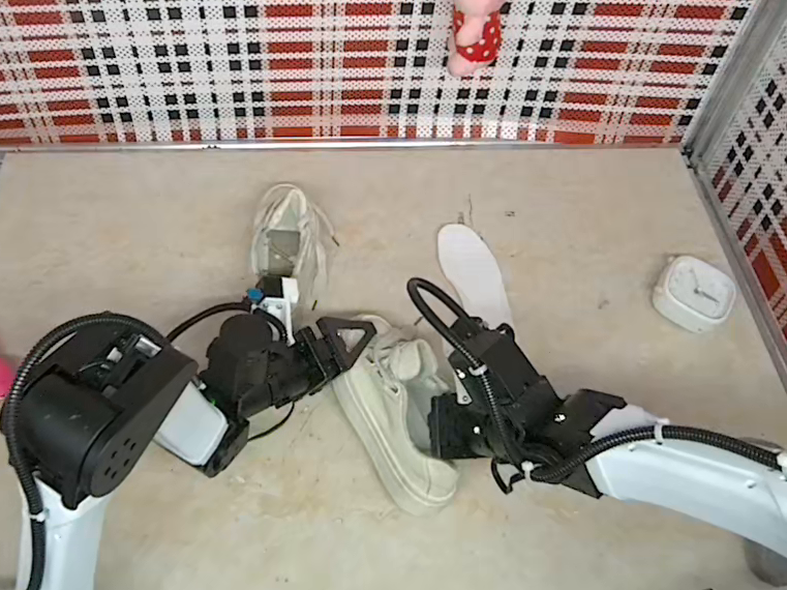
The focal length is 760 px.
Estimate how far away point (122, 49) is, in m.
1.147
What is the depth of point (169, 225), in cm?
115.2
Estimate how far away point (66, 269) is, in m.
1.090
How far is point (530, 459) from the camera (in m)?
0.639
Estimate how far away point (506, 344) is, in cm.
69.2
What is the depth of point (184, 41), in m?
1.136
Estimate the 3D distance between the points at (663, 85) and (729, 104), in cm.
9.9
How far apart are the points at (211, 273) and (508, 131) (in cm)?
55.5
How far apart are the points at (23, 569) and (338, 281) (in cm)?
58.7
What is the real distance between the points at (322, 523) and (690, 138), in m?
0.872
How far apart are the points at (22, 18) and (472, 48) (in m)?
0.638
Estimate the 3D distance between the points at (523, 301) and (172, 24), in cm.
64.1
